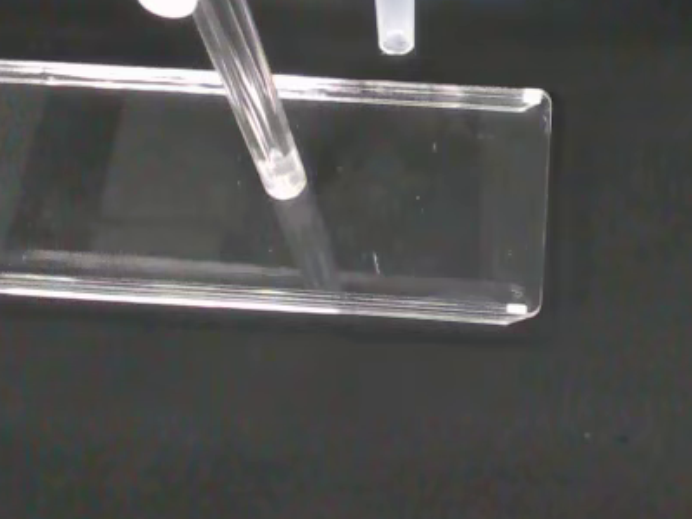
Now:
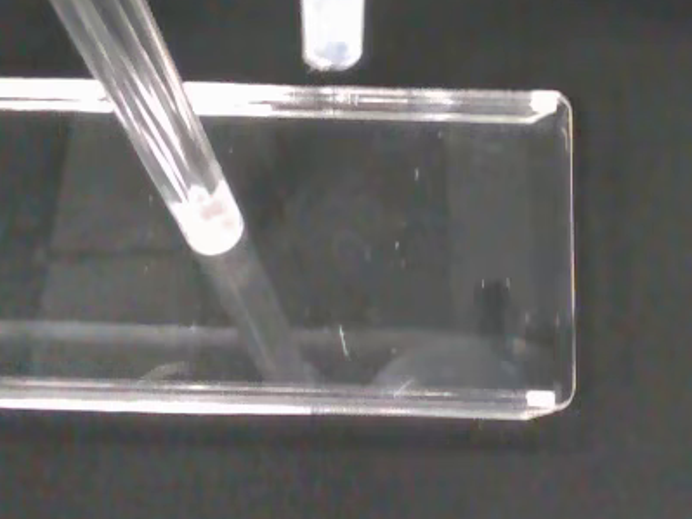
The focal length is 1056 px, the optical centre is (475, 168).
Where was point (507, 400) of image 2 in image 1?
[491, 310]
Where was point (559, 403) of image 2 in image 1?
[529, 312]
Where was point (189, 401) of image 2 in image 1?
[265, 303]
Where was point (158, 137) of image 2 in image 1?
[254, 114]
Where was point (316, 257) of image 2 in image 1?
[358, 205]
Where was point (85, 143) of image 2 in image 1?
[190, 115]
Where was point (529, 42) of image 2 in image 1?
[524, 50]
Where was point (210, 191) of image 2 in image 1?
[284, 154]
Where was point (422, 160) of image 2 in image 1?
[438, 137]
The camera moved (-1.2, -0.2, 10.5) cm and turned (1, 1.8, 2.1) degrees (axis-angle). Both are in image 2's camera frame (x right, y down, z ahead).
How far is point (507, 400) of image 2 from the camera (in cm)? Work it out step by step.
Same point in image 1: (491, 310)
Lens distortion: small
Without the rotation = (491, 310) rotated by (-1, -1.8, -2.1) degrees = (463, 329)
Shift in y = 329 - 400 = -71 px
Pixels from centre = 329 - 168 = 161 px
Depth = (focal length * move down - pixels from centre * move ahead) / shift = (1056 * (-0.2) - 161 * 10.5) / (-71) = (-211.2 - 1690.5) / (-71) = -1901.7 / (-71) = 26.8 cm
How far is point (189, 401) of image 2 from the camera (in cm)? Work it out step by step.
Same point in image 1: (265, 303)
Lens distortion: small
Without the rotation = (265, 303) rotated by (-1, -1.8, -2.1) degrees = (235, 331)
Shift in y = 331 - 401 = -70 px
Pixels from centre = 331 - 168 = 163 px
Depth = (focal length * move down - pixels from centre * move ahead) / shift = (1056 * (-0.2) - 163 * 10.5) / (-70) = (-211.2 - 1711.5) / (-70) = -1922.7 / (-70) = 27.5 cm
